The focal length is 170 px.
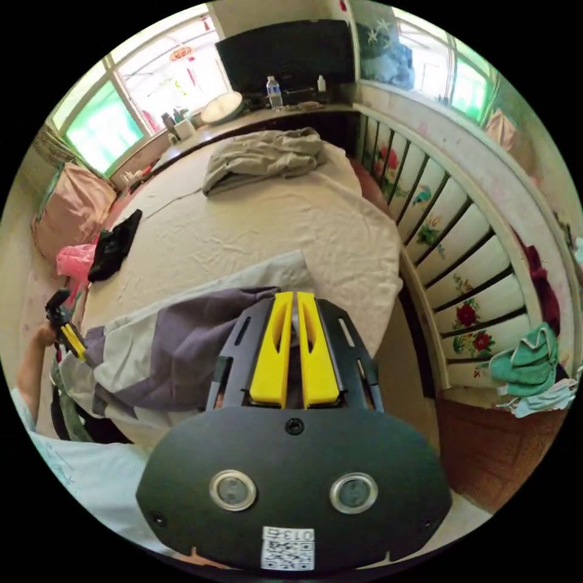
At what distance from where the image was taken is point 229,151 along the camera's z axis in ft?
1.394

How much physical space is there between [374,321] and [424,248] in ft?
2.167

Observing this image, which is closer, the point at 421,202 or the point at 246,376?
the point at 246,376

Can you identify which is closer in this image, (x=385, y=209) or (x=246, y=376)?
(x=246, y=376)

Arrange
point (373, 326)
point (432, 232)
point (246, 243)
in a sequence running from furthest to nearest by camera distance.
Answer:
point (432, 232) > point (246, 243) > point (373, 326)

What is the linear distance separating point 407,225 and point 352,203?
23.22 inches

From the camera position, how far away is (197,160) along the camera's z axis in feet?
1.976

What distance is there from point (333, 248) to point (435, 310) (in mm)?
713

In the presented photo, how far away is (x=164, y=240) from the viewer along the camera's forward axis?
0.434 metres

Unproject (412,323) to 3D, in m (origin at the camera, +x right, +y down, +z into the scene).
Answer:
(0.712, 0.167, 0.846)

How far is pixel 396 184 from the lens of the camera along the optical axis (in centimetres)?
68.1

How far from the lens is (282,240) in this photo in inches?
14.24

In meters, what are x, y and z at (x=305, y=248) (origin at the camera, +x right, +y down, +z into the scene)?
(0.028, -0.099, 0.347)

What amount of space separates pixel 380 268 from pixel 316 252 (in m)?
0.134

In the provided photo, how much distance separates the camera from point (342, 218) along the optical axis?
36.0 cm

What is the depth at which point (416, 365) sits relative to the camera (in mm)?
784

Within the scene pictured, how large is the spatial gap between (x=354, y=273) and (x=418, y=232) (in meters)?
0.649

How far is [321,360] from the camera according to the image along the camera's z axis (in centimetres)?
7.2

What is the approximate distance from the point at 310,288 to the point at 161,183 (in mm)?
958

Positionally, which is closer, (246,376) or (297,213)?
(246,376)

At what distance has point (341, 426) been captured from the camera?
0.044 m

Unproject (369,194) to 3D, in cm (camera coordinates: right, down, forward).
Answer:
(20.4, -26.8, 37.3)

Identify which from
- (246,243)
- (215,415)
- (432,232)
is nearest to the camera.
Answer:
(215,415)
